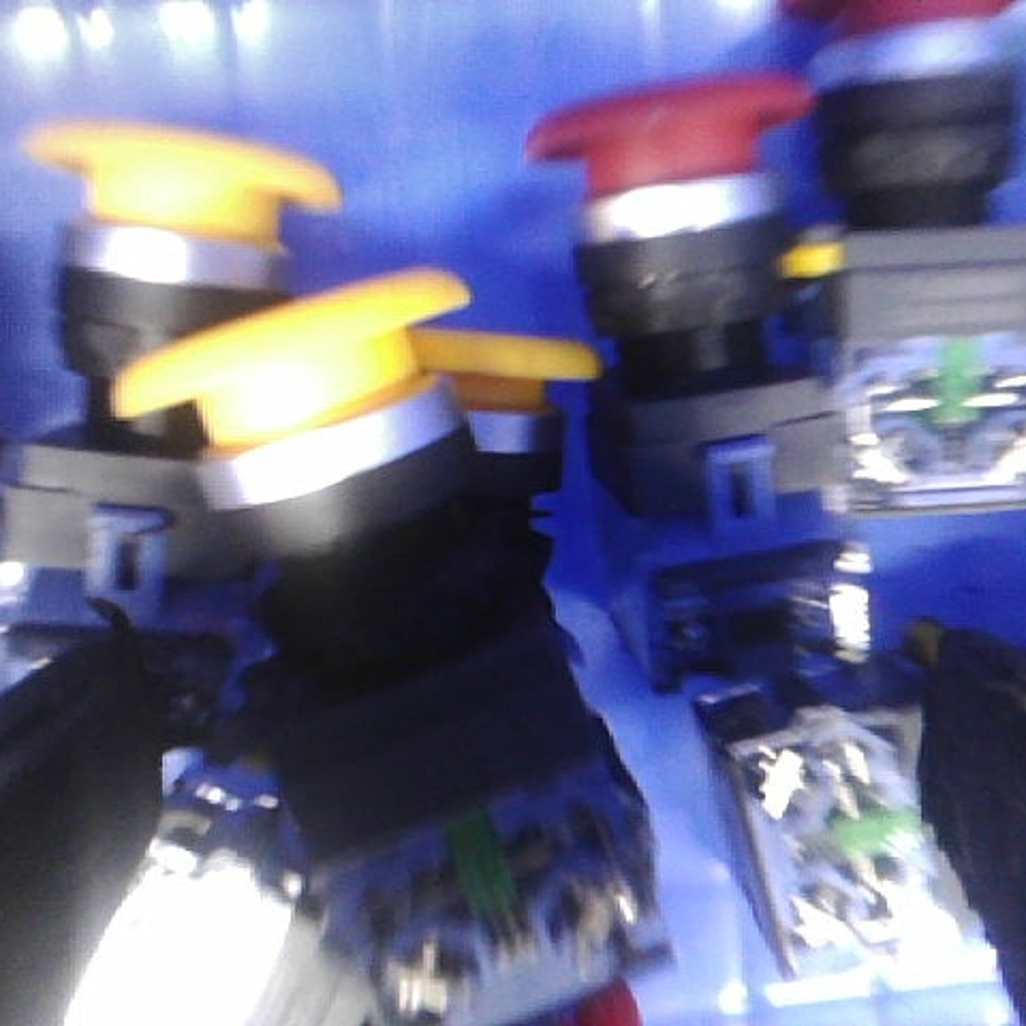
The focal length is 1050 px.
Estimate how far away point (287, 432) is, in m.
0.10
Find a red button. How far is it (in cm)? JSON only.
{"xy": [678, 129], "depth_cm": 13.0}
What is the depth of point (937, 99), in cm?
13.9
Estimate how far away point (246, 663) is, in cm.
12.6
